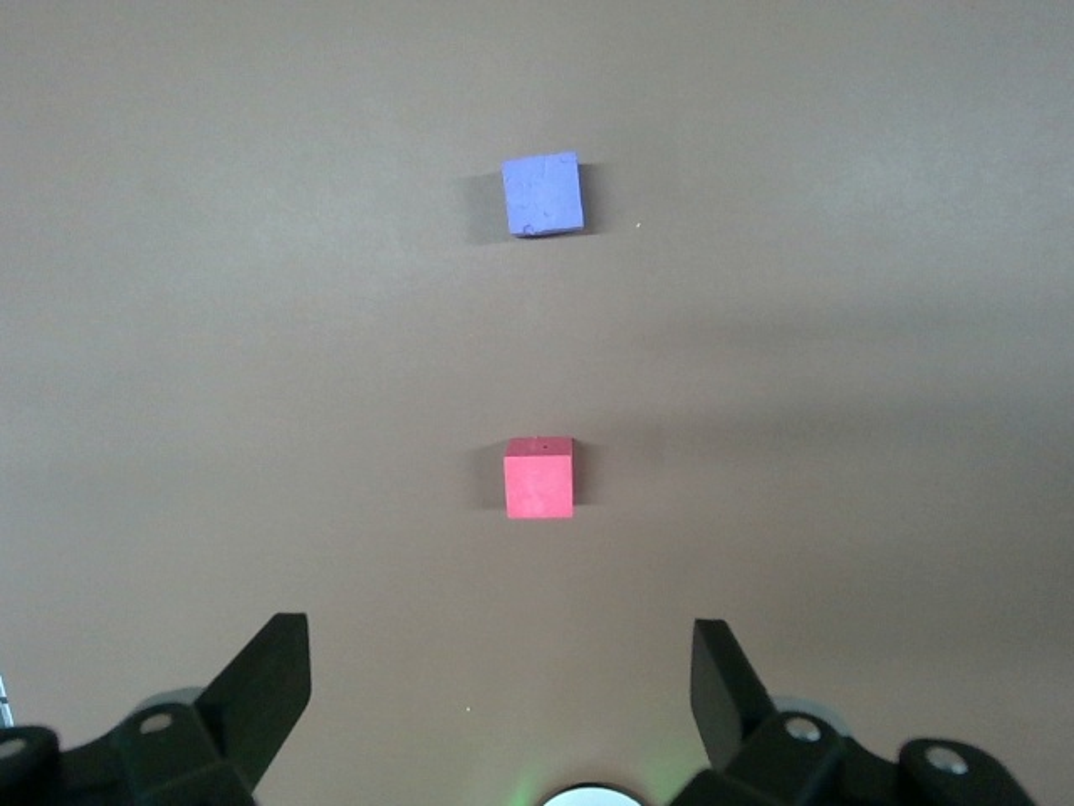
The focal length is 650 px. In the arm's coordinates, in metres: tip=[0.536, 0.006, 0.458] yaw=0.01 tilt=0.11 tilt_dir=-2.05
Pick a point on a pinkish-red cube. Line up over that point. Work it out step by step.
Pinkish-red cube: pixel (537, 479)
Going straight down, the gripper lands at: (556, 387)
Offset right in the image: about -0.016 m
Offset up in the image: about -0.075 m
Image right, in the arm's axes = (cos(yaw), sin(yaw)) = (cos(0.01), sin(0.01)) = (1.000, 0.010)
Image up, in the arm's axes = (-sin(yaw), cos(yaw)) = (-0.010, 1.000)
Move = offset right * image right + offset up * image up = -0.016 * (1.000, 0.010) + (-0.075) * (-0.010, 1.000) = (-0.015, -0.075) m
Goal = tip + move = (0.536, 0.006) + (-0.015, -0.075) = (0.521, -0.069) m
Length of the move = sqrt((-0.015)^2 + (-0.075)^2) = 0.076 m
Lined up already (within 0.02 m)? 0.076 >= 0.02, so no
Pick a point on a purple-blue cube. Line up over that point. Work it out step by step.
Purple-blue cube: pixel (541, 192)
Going straight down, the gripper lands at: (556, 387)
Offset right in the image: about -0.007 m
Offset up in the image: about 0.169 m
Image right, in the arm's axes = (cos(yaw), sin(yaw)) = (cos(0.01), sin(0.01)) = (1.000, 0.010)
Image up, in the arm's axes = (-sin(yaw), cos(yaw)) = (-0.010, 1.000)
Move = offset right * image right + offset up * image up = -0.007 * (1.000, 0.010) + 0.169 * (-0.010, 1.000) = (-0.009, 0.169) m
Goal = tip + move = (0.536, 0.006) + (-0.009, 0.169) = (0.527, 0.175) m
Length of the move = sqrt((-0.009)^2 + 0.169^2) = 0.169 m
Lined up already (within 0.02 m)? 0.169 >= 0.02, so no
